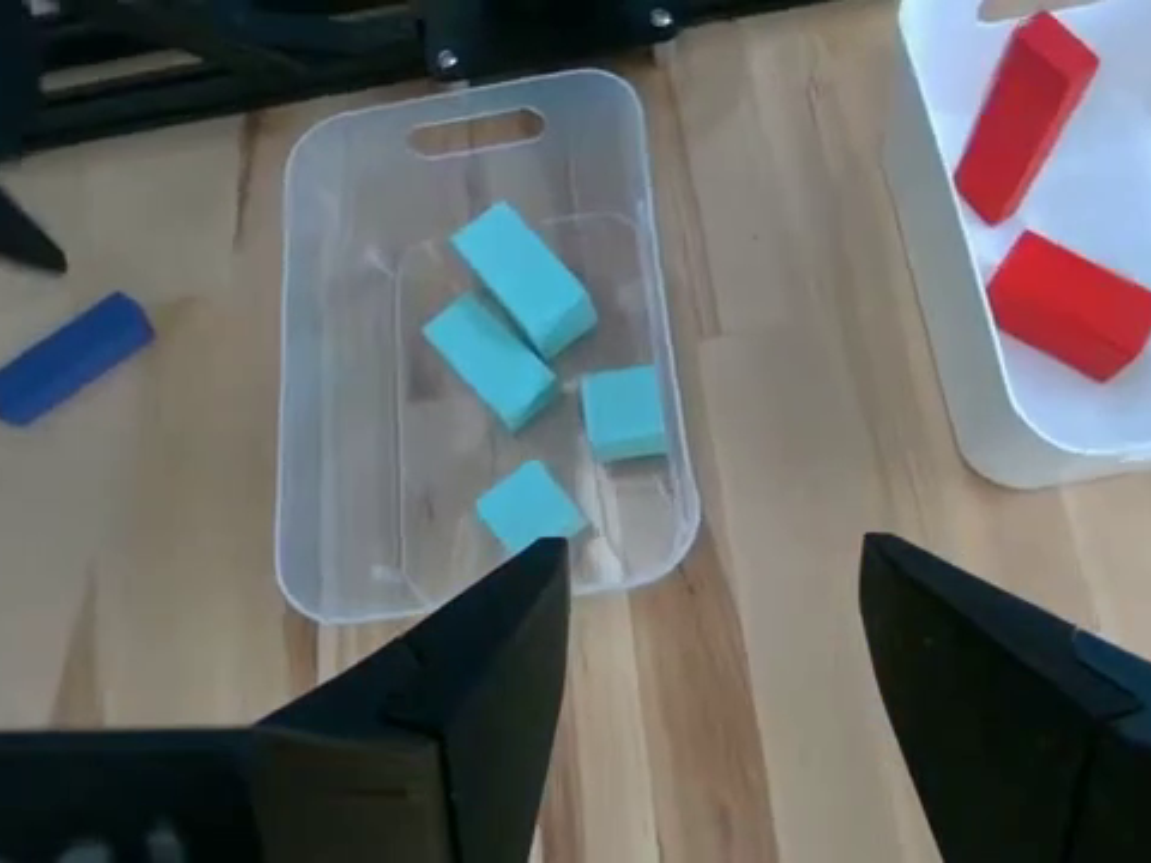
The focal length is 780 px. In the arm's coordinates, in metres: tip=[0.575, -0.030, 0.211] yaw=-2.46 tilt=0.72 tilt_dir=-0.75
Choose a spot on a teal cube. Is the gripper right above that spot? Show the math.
Teal cube: pixel (622, 394)
Spot straight below the gripper: (741, 666)
Error right in the image: about -0.042 m
Error up in the image: about 0.100 m
Image right, in the arm's axes = (cos(yaw), sin(yaw)) = (cos(-2.46), sin(-2.46)) = (-0.777, -0.630)
Image up, in the arm's axes = (-sin(yaw), cos(yaw)) = (0.630, -0.777)
Move = error right * image right + error up * image up = -0.042 * (-0.777, -0.630) + 0.100 * (0.630, -0.777) = (0.096, -0.051) m
Target = tip + move = (0.575, -0.030) + (0.096, -0.051) = (0.671, -0.081) m
Length of the move = sqrt(0.096^2 + (-0.051)^2) = 0.109 m
Lined up (within 0.02 m)? 0.109 >= 0.02, so no
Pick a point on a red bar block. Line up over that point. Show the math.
Red bar block: pixel (1049, 68)
Spot straight below the gripper: (741, 666)
Error right in the image: about 0.114 m
Error up in the image: about 0.192 m
Image right, in the arm's axes = (cos(yaw), sin(yaw)) = (cos(-2.46), sin(-2.46)) = (-0.777, -0.630)
Image up, in the arm's axes = (-sin(yaw), cos(yaw)) = (0.630, -0.777)
Move = error right * image right + error up * image up = 0.114 * (-0.777, -0.630) + 0.192 * (0.630, -0.777) = (0.032, -0.221) m
Target = tip + move = (0.575, -0.030) + (0.032, -0.221) = (0.607, -0.251) m
Length of the move = sqrt(0.032^2 + (-0.221)^2) = 0.223 m
Lined up before the move (within 0.02 m)? 0.223 >= 0.02, so no
